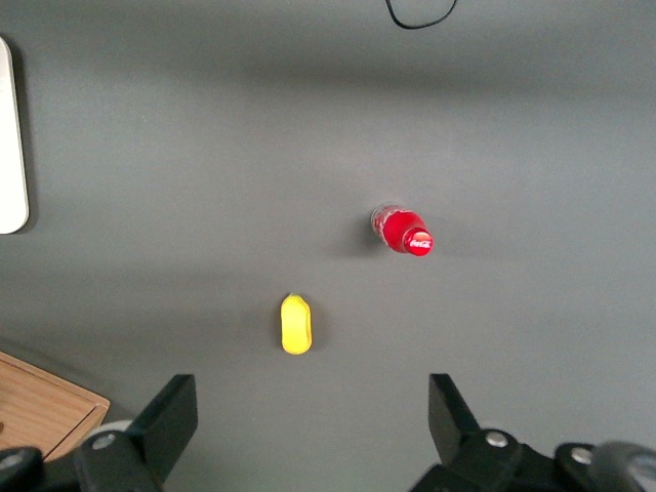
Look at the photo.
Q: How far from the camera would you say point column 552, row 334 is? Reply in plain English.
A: The photo places point column 552, row 334 at a depth of 64.7 cm.
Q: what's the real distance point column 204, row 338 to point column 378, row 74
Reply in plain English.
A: The actual distance between point column 204, row 338 and point column 378, row 74 is close to 46.2 cm.
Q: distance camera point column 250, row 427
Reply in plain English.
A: From the lens, point column 250, row 427 is about 65.0 cm away.
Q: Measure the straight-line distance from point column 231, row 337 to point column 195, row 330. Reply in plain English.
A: The real-world distance between point column 231, row 337 and point column 195, row 330 is approximately 5.4 cm.
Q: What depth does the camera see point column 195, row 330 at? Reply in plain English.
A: The depth of point column 195, row 330 is 61.5 cm.
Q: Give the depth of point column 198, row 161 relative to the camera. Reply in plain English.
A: The z-distance from the camera to point column 198, row 161 is 56.9 cm.
